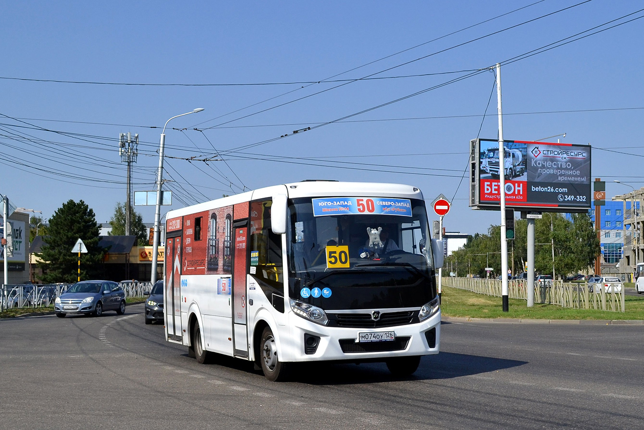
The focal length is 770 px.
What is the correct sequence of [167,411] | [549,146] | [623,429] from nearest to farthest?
[623,429] → [167,411] → [549,146]

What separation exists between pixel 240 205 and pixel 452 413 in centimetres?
516

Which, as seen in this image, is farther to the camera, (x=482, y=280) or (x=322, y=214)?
(x=482, y=280)

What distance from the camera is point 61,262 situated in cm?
7106

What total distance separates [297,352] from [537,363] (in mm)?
4821

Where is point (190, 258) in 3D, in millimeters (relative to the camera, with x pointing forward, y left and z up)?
(13789, 2349, -778)

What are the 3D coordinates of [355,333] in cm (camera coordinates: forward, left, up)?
(987, -43, -152)

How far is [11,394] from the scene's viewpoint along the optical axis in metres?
9.75

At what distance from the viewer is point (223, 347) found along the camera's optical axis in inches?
477

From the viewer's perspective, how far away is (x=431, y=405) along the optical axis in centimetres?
836

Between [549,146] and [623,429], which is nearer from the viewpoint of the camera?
[623,429]

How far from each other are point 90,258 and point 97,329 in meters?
49.0

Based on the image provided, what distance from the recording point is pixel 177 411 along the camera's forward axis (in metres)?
8.23

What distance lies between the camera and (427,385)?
9961 mm

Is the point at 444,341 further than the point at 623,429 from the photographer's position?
Yes

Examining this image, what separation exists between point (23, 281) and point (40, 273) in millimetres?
12030

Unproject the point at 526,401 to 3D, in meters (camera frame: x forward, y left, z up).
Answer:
(8.48, -2.25, -2.05)

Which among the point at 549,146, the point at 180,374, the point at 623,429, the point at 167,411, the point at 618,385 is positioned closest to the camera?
the point at 623,429

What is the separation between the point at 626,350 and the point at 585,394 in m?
6.77

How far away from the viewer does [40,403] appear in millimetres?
8922

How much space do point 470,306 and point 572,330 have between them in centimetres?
1516

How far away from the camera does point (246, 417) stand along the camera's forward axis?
7.75 metres

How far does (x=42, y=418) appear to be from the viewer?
7.93 meters
